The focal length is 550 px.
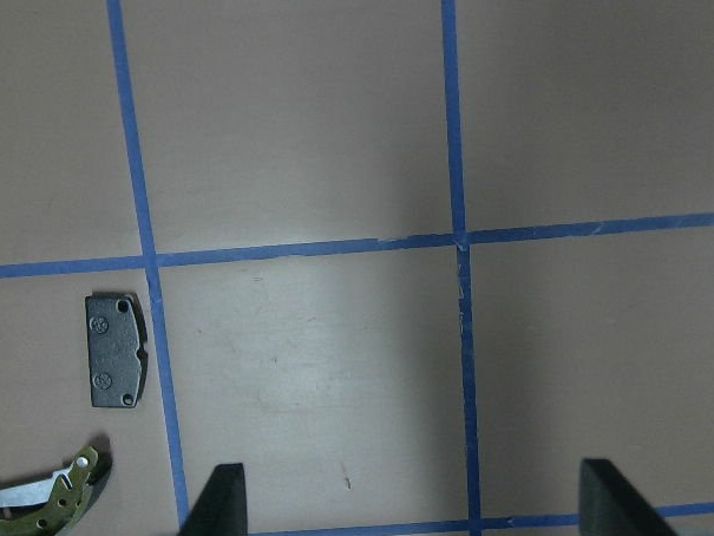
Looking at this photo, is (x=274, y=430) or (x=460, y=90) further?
(x=274, y=430)

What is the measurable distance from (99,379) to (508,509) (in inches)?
13.57

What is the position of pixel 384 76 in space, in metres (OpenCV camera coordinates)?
(0.020, -0.140, 0.402)

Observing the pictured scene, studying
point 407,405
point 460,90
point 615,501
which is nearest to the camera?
point 615,501

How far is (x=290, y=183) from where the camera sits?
1.360 feet

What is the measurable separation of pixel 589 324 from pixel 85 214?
39.7cm

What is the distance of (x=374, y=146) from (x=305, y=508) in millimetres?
298

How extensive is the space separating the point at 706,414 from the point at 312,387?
31.6cm

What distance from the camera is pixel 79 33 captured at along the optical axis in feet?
1.325

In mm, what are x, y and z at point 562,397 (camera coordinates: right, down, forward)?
(164, 103, 432)

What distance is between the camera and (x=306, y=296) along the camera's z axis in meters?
0.426

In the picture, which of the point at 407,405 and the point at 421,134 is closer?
the point at 421,134

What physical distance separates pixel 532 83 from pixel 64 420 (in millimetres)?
451

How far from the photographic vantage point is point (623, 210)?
1.345ft

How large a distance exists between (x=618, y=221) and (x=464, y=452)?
0.218 m

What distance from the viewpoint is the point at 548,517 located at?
1.466 feet

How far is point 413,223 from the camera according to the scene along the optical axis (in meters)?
0.416

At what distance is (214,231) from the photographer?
1.382 feet

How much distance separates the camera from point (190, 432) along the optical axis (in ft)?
1.459

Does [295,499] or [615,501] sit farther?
[295,499]

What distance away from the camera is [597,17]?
15.42 inches

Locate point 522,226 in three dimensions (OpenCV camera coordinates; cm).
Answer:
(12.5, -3.2, 41.4)

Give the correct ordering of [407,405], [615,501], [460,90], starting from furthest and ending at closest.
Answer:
[407,405]
[460,90]
[615,501]
